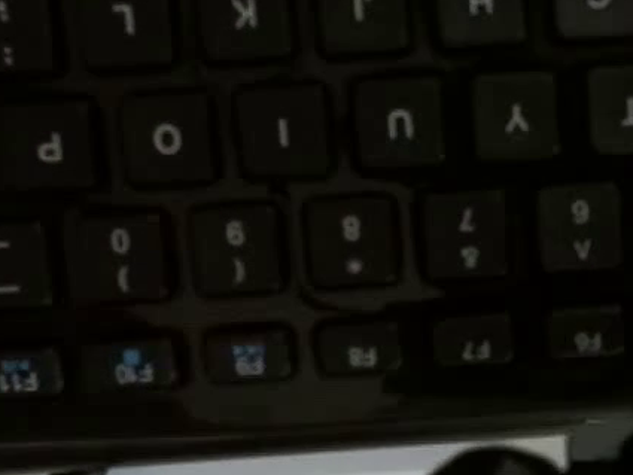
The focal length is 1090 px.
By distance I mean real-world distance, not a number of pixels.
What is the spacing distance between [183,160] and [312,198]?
0.022 m

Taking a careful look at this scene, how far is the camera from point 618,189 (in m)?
0.178

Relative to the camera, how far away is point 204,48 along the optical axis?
0.608 feet

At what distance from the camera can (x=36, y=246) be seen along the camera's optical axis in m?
0.193

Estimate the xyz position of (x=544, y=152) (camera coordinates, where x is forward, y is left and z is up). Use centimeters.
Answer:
(17.8, -3.7, 1.4)

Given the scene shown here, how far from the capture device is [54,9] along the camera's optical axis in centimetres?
19.0

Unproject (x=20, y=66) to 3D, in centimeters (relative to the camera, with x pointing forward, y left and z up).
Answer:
(19.1, 4.6, 2.7)

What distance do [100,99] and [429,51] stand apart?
55mm

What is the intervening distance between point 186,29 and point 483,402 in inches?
3.12

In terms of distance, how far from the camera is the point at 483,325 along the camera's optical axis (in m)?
0.183

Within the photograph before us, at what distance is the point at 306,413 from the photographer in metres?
0.192

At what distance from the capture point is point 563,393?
0.184m

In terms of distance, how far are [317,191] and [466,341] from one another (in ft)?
0.117

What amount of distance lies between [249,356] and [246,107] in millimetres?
42

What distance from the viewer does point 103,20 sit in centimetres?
18.8

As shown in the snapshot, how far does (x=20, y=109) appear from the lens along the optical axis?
7.54 inches

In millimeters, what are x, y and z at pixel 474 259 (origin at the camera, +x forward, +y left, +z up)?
(182, -26, -4)
